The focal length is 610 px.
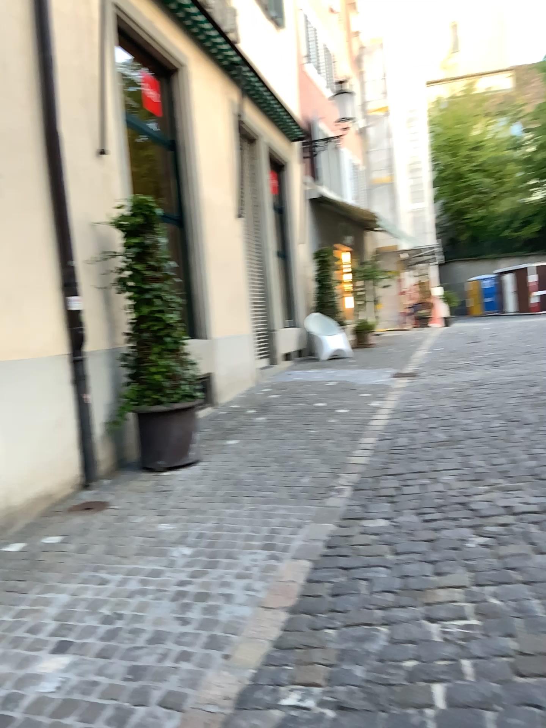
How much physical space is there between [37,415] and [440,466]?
8.99 feet

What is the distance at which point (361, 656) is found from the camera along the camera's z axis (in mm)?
2199

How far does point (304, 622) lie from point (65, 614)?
1.09 metres

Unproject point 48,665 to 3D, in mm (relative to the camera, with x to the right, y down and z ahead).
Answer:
(-867, 1201, 2357)

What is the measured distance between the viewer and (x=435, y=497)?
3.66m

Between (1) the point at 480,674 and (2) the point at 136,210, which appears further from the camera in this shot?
(2) the point at 136,210

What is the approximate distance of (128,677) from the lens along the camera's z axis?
2.23 metres

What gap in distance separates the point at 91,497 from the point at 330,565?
197cm

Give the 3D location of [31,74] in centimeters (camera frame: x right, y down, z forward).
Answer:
(-162, -191, 410)

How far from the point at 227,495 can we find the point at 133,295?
178cm

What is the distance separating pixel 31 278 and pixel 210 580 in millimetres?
2297

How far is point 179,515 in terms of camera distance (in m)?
3.81

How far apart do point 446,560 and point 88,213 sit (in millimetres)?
3552

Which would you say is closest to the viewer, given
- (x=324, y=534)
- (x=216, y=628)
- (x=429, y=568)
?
(x=216, y=628)

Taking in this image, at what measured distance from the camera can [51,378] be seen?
13.3 feet

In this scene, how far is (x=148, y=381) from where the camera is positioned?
4820mm

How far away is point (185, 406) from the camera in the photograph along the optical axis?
15.6 ft

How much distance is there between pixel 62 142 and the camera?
14.0ft

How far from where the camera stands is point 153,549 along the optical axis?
3.33m

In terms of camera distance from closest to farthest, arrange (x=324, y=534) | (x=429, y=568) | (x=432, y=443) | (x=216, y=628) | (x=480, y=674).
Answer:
(x=480, y=674), (x=216, y=628), (x=429, y=568), (x=324, y=534), (x=432, y=443)

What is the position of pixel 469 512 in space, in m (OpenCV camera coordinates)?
(1.10, 0.86, 3.37)

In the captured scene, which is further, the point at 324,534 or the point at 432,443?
the point at 432,443
